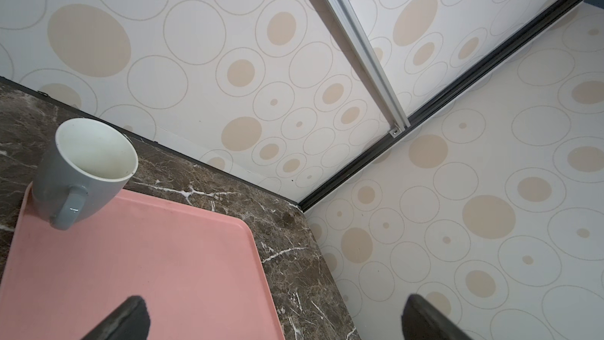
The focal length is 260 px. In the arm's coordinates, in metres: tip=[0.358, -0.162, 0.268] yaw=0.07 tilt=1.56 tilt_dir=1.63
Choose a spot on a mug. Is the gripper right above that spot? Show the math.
Mug: pixel (80, 177)
Spot straight below the gripper: below the picture
Offset right in the picture ≈ -0.098 m
Offset up in the picture ≈ 0.154 m
Picture right, in the arm's axes = (cos(yaw), sin(yaw)) = (cos(0.07), sin(0.07)) = (0.998, 0.070)
Picture up, in the arm's axes = (-sin(yaw), cos(yaw)) = (-0.070, 0.998)
Move = offset right * picture right + offset up * picture up = -0.098 * (0.998, 0.070) + 0.154 * (-0.070, 0.998) = (-0.109, 0.147) m
Goal = tip + move = (0.358, -0.162) + (-0.109, 0.147) = (0.249, -0.015) m
Length of the move = sqrt((-0.109)^2 + 0.147^2) = 0.183 m
Lined up (within 0.02 m)? 0.183 >= 0.02, so no
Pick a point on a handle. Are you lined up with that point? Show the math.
Handle: pixel (62, 221)
Spot straight below the gripper: below the picture
Offset right in the picture ≈ -0.084 m
Offset up in the picture ≈ 0.126 m
Picture right, in the arm's axes = (cos(yaw), sin(yaw)) = (cos(0.07), sin(0.07)) = (0.998, 0.070)
Picture up, in the arm's axes = (-sin(yaw), cos(yaw)) = (-0.070, 0.998)
Move = offset right * picture right + offset up * picture up = -0.084 * (0.998, 0.070) + 0.126 * (-0.070, 0.998) = (-0.093, 0.120) m
Goal = tip + move = (0.358, -0.162) + (-0.093, 0.120) = (0.265, -0.042) m
Length of the move = sqrt((-0.093)^2 + 0.120^2) = 0.152 m
Lined up (within 0.02 m)? 0.152 >= 0.02, so no
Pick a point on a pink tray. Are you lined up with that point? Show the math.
Pink tray: pixel (163, 250)
Spot straight below the gripper: below the picture
Offset right in the picture ≈ 0.033 m
Offset up in the picture ≈ 0.224 m
Picture right, in the arm's axes = (cos(yaw), sin(yaw)) = (cos(0.07), sin(0.07)) = (0.998, 0.070)
Picture up, in the arm's axes = (-sin(yaw), cos(yaw)) = (-0.070, 0.998)
Move = offset right * picture right + offset up * picture up = 0.033 * (0.998, 0.070) + 0.224 * (-0.070, 0.998) = (0.017, 0.226) m
Goal = tip + move = (0.358, -0.162) + (0.017, 0.226) = (0.375, 0.064) m
Length of the move = sqrt(0.017^2 + 0.226^2) = 0.227 m
Lined up (within 0.02 m)? 0.227 >= 0.02, so no
